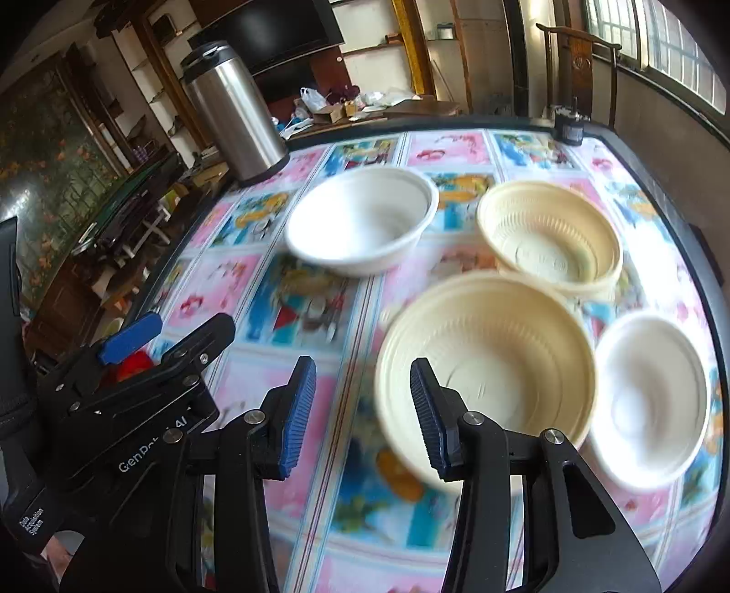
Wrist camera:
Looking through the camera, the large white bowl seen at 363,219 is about 12.6 inches away.
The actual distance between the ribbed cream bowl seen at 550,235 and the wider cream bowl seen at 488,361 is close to 6.4 inches.
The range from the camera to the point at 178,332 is 12.2 inches.
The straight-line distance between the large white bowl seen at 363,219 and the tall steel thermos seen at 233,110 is 13.3 inches.
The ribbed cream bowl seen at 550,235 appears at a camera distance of 9.6 inches.
